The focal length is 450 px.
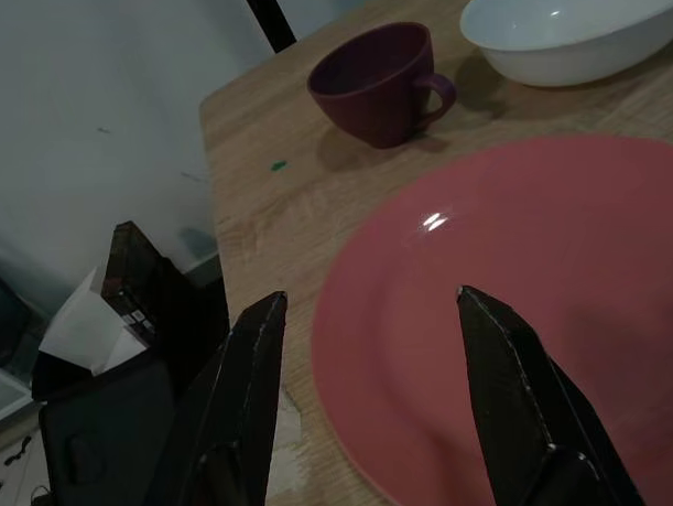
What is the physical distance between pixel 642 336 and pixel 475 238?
96 mm

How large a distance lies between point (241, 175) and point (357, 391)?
27.3 cm

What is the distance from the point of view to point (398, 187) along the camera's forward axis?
0.319 m

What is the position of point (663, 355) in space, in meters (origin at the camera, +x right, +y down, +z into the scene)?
(0.127, 0.040, 0.175)

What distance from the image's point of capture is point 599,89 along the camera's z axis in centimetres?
29.5

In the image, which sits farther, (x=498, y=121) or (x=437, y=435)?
(x=498, y=121)

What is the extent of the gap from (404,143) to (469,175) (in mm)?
89

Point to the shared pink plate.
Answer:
(528, 304)

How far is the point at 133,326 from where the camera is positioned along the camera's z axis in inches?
41.70

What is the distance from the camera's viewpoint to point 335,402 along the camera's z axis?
21.1 centimetres

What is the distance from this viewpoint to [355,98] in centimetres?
30.1

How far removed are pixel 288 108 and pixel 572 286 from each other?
357 mm

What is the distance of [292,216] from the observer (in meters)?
0.351

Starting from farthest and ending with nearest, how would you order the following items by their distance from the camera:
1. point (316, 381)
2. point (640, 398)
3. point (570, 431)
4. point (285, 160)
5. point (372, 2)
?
point (372, 2) → point (285, 160) → point (316, 381) → point (640, 398) → point (570, 431)

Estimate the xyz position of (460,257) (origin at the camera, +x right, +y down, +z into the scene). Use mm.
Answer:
(70, 2, 253)

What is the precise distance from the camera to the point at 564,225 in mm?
235

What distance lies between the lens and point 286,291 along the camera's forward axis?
0.976ft

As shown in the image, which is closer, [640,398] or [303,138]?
[640,398]
